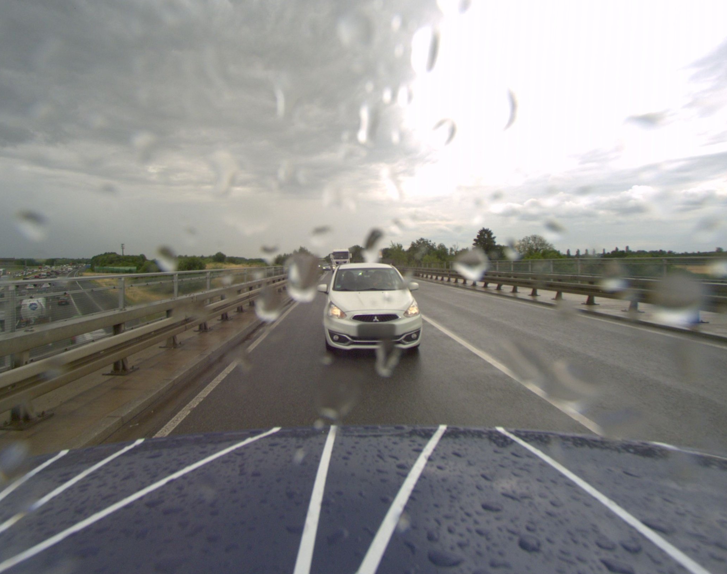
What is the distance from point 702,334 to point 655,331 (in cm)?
64

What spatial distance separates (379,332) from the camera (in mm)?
5300

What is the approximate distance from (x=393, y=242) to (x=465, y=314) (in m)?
69.9

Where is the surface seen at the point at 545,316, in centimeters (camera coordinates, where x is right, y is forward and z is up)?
(489, 937, -77)

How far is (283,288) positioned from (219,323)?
23.8 ft

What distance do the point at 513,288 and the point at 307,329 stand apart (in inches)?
359

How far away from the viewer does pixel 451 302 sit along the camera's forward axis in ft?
40.8

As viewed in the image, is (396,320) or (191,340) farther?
(191,340)

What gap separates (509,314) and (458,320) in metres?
1.84

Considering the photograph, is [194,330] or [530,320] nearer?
[194,330]

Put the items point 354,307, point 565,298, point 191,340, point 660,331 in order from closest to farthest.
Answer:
point 354,307, point 191,340, point 660,331, point 565,298

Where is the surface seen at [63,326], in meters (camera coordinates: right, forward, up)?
(-4.36, 4.34, -0.58)

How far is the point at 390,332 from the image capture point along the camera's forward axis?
5300mm

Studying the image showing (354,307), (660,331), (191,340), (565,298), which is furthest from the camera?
(565,298)

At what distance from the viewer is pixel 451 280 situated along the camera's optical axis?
71.5 feet

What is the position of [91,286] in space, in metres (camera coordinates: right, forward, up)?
(-4.44, 4.87, -0.01)

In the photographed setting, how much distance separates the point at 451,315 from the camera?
9.90 m

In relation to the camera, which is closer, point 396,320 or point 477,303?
point 396,320

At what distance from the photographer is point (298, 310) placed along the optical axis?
10.9 metres

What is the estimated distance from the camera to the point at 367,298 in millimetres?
6038

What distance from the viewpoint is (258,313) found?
10.1 metres

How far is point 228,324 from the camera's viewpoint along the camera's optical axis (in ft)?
26.4

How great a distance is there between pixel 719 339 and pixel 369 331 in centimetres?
636
